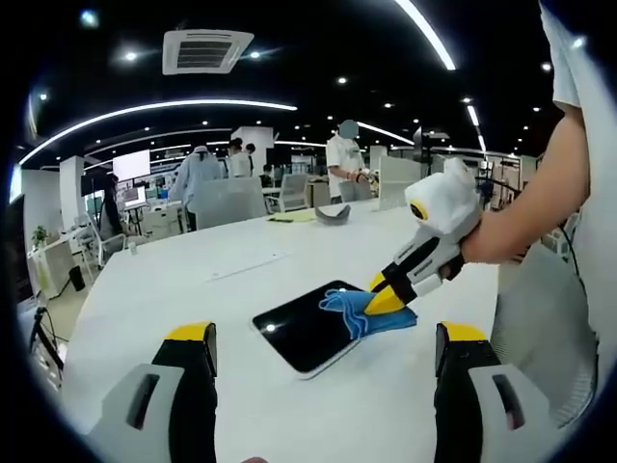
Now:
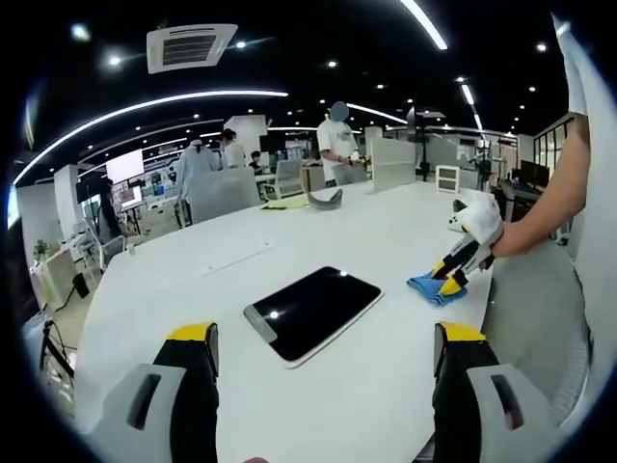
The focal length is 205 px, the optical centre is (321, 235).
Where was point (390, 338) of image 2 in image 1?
[403, 351]
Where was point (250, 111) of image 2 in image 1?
[258, 122]
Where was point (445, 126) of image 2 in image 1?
[450, 147]
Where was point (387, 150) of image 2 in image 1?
[392, 169]
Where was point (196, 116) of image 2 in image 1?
[205, 123]
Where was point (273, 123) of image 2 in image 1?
[280, 137]
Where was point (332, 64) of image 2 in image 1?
[342, 80]
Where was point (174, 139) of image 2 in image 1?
[181, 144]
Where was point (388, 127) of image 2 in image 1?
[392, 147]
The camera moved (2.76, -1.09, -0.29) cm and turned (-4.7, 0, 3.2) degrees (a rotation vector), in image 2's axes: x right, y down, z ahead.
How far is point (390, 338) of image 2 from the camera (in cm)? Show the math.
In image 1: (403, 351)
Lens distortion: too large to triangulate
Estimated depth: about 27.6 cm
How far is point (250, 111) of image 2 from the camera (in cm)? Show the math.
In image 1: (258, 122)
Lens distortion: too large to triangulate
Estimated depth: about 499.1 cm
